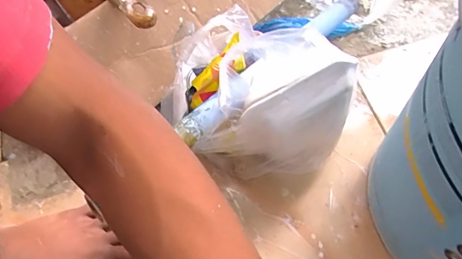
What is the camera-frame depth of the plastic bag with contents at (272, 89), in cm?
45.3
